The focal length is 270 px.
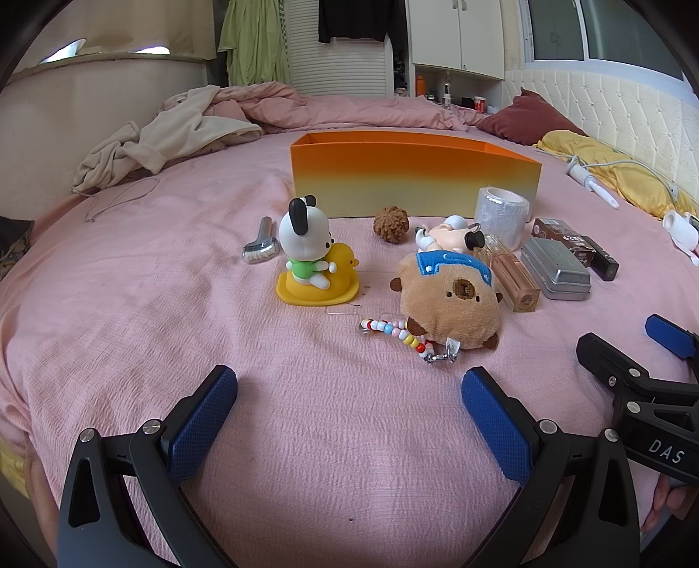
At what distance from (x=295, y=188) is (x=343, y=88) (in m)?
1.550

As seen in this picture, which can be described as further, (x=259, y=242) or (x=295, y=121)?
(x=295, y=121)

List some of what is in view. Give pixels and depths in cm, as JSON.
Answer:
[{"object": "small doll", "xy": [450, 232], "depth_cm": 15.4}, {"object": "walnut", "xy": [391, 224], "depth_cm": 18.5}, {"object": "orange box", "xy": [415, 175], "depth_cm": 20.1}]

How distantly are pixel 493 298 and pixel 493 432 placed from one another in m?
0.062

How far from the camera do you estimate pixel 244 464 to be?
0.077m

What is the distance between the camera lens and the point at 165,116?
60.3cm

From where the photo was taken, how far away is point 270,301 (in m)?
0.147

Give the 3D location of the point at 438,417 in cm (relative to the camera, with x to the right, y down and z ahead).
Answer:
(3.5, 4.8, 9.1)

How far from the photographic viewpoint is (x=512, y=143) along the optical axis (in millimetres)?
770

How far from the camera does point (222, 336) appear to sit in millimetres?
126

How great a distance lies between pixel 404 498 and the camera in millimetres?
67

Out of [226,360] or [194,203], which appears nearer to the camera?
[226,360]

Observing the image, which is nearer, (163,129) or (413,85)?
(163,129)

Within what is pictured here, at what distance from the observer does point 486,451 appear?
76 millimetres

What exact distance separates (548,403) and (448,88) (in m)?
1.917

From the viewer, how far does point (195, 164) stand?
1.873ft

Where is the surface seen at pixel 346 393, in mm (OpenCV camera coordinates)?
(0, 40, 102)

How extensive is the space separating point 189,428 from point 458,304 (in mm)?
109
